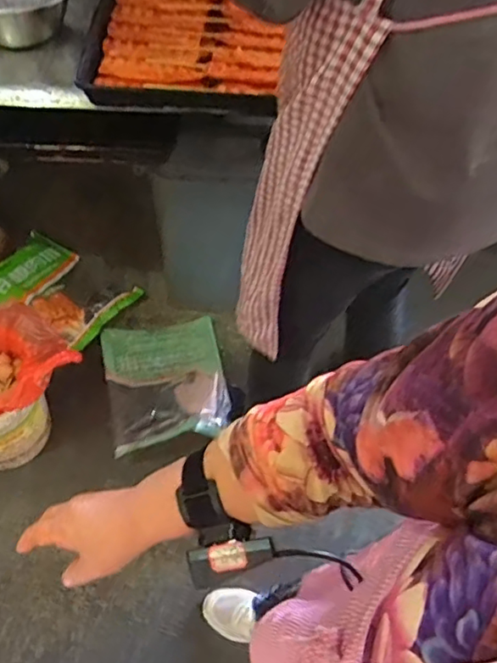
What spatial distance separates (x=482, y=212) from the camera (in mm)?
696

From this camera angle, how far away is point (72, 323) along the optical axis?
4.938ft

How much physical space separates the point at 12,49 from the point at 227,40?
0.376 metres

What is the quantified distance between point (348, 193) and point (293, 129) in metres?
0.088

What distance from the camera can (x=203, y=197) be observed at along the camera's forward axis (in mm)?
1347

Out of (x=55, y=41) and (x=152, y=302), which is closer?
(x=55, y=41)

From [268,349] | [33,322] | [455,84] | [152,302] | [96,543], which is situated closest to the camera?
[96,543]

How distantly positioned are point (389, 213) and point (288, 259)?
144 mm

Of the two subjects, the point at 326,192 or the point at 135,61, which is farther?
the point at 135,61

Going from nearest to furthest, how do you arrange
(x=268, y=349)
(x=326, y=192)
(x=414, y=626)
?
(x=414, y=626) → (x=326, y=192) → (x=268, y=349)

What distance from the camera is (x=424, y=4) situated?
50.8cm

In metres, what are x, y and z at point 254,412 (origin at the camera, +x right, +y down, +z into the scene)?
(0.003, 0.063, 0.447)

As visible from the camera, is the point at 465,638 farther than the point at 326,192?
No

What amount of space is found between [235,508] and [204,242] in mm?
1112

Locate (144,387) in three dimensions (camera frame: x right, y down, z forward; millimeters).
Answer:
(-257, 139, 1401)

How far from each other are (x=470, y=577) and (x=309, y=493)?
199mm

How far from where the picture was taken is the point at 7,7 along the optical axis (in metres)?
0.977

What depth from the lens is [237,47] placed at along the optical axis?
1.046 meters

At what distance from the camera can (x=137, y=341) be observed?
1523 mm

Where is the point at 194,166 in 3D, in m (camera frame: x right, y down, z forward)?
(-0.118, -0.333, 1.240)

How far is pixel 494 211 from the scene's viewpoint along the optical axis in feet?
2.307

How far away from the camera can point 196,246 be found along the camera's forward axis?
4.951ft

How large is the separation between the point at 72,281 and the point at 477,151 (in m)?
1.344
